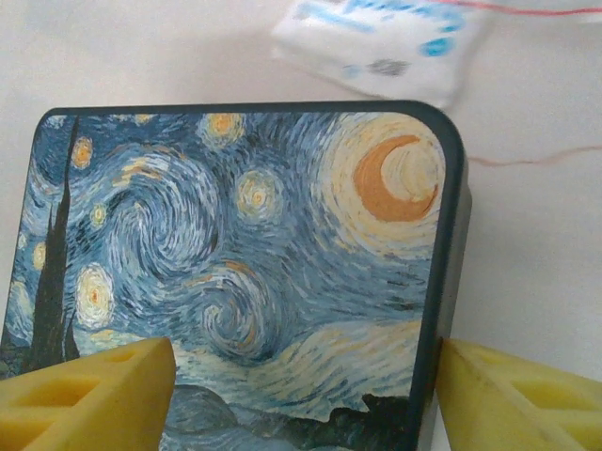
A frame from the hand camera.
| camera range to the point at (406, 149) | 8.3 cm |
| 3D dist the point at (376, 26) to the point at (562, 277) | 12.4 cm |
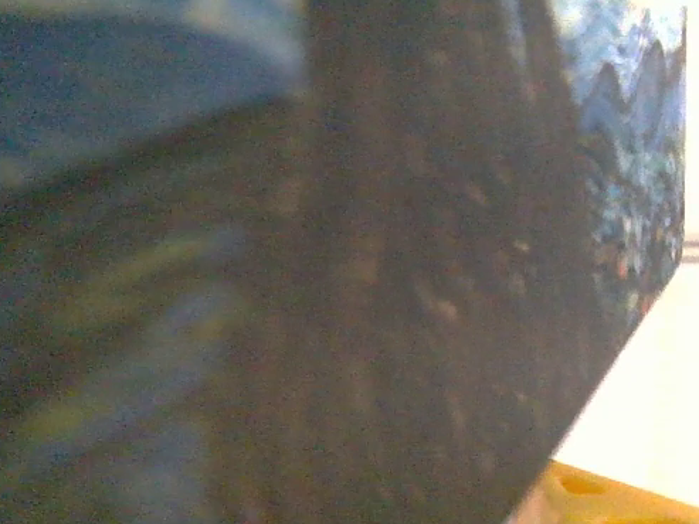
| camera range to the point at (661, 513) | 6.8 cm |
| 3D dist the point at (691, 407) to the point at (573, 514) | 66.8 cm |
